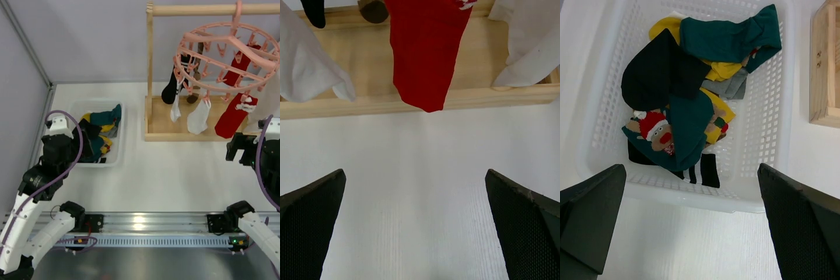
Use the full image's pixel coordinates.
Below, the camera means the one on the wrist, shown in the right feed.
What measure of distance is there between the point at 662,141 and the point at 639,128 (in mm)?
40

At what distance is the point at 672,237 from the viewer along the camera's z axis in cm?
35.9

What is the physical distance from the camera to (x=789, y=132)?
0.312 m

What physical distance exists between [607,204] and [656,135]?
0.245m

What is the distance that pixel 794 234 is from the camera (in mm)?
99

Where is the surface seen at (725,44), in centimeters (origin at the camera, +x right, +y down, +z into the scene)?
(4.3, -16.2, 38.9)

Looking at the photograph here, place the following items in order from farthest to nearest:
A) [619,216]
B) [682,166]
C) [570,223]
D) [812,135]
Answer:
[812,135] → [619,216] → [682,166] → [570,223]

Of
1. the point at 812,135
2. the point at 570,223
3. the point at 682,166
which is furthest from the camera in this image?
the point at 812,135

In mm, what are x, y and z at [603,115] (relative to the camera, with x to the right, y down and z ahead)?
(-131, -33, 302)

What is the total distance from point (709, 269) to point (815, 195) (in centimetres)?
31.9

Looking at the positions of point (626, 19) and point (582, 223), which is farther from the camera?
point (626, 19)

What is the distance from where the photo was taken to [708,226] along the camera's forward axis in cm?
37.0

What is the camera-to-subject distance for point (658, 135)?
14.13 inches

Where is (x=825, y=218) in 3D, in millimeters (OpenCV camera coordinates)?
(41, 26, 76)

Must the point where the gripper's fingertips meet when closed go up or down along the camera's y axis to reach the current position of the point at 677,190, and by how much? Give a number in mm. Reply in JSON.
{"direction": "down", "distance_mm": 43}

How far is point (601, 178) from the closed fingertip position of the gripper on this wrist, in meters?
0.056

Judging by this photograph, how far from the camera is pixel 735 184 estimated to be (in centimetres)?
36.9

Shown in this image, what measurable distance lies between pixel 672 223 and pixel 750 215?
0.131 meters

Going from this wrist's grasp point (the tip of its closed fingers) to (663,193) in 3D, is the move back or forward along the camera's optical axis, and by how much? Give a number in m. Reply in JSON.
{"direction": "forward", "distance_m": 0.123}

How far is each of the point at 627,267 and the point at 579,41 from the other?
15.78 inches

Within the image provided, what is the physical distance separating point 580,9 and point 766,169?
476 millimetres

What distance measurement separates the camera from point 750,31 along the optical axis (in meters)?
0.362

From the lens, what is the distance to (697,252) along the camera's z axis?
14.13 inches

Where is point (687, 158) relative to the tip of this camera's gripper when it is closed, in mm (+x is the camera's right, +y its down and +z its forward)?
(-11, 9, 187)

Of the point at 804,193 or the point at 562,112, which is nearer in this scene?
the point at 804,193

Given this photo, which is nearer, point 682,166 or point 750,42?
point 682,166

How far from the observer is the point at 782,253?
112 mm
